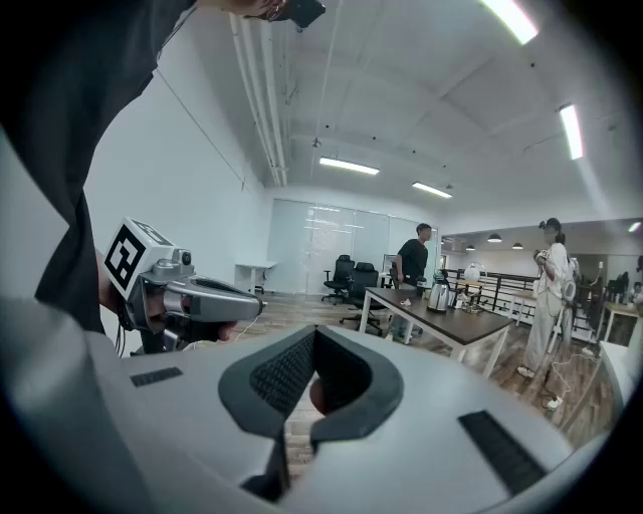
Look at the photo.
Which is the closer of the two, point (200, 243) or point (384, 248)? Reply in plain English.
=> Of point (200, 243) and point (384, 248), the shallower in depth is point (200, 243).
Which is the closer of the two, point (245, 244) or point (405, 252)? Reply in plain English.
=> Of point (245, 244) and point (405, 252), the shallower in depth is point (405, 252).
how about point (222, 275), is it farther than 1.4 m from the camera
Return a boolean.
=> True
Under 1 m from the camera, point (280, 116)? Return a boolean.
=> False
Now find how far point (200, 243) is from point (235, 201). Round it. Reply in plain English.
=> Straight-line distance, point (235, 201) to point (200, 243): 1.1 m.
I'd like the distance from the camera to point (235, 201). Round it. Reply in plain English.
=> The distance between the lens and point (235, 201) is 2.2 m.
